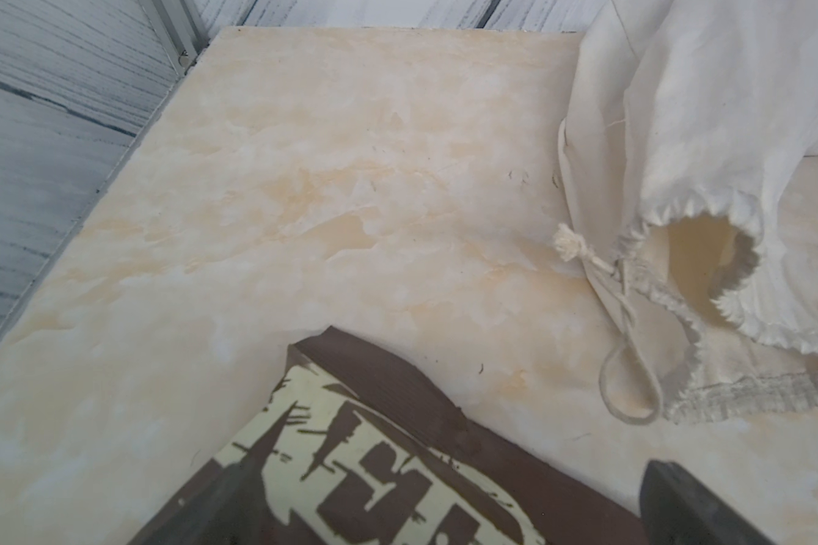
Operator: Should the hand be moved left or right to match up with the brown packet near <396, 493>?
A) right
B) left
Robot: B
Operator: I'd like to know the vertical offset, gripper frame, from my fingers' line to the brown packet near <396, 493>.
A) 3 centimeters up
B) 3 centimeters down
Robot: B
